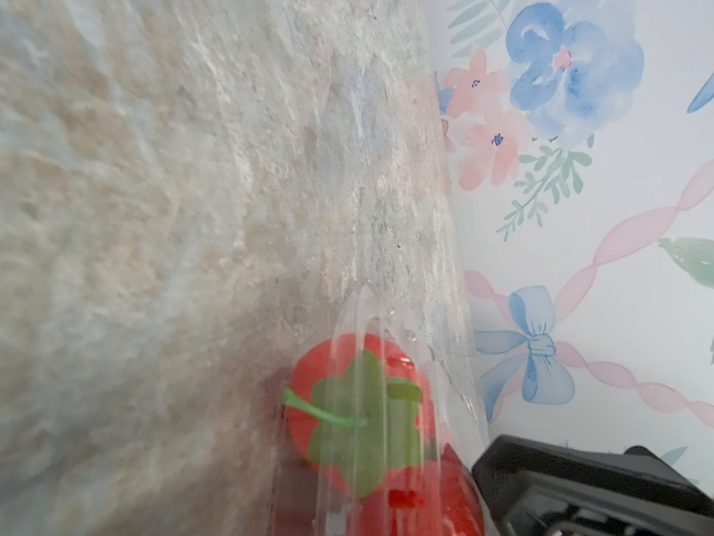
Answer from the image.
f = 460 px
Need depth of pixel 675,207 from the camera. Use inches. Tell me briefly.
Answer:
About 20.0 inches from the camera.
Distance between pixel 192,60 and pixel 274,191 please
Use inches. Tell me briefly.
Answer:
Roughly 1.6 inches.
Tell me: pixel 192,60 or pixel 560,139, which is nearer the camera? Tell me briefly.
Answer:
Pixel 192,60 is closest.
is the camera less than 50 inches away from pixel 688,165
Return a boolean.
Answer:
true
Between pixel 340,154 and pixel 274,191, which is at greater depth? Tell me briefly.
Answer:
Pixel 340,154 is farther.
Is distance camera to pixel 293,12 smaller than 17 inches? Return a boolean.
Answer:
true
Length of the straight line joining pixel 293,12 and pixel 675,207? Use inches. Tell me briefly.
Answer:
About 19.7 inches apart.
